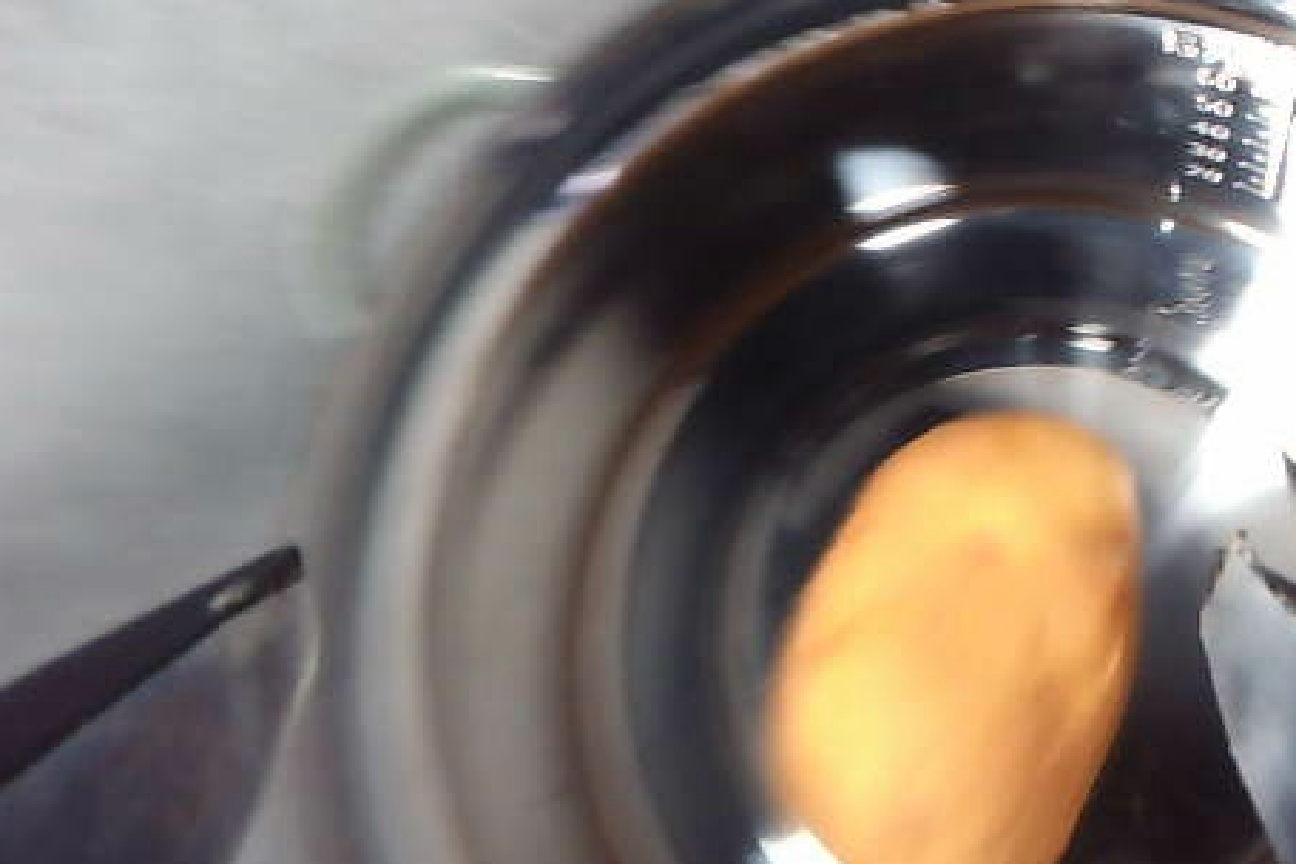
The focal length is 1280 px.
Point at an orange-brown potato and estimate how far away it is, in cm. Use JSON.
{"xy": [947, 694], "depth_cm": 21.2}
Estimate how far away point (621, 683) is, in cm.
26.7
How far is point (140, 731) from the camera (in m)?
0.098
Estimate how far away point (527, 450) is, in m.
0.253
